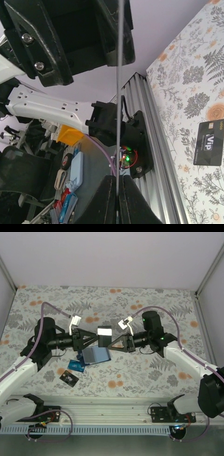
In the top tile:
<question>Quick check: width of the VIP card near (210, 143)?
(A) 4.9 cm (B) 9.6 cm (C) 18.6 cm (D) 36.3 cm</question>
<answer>A</answer>
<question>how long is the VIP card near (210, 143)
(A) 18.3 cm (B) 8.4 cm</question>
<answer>B</answer>
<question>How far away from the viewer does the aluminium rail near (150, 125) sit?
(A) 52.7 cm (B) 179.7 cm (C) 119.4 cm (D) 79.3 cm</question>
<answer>A</answer>
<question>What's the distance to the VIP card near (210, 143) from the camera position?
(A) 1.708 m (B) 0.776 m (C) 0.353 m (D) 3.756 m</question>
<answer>C</answer>
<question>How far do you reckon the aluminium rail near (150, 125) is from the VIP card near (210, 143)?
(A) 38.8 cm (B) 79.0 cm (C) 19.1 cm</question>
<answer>C</answer>
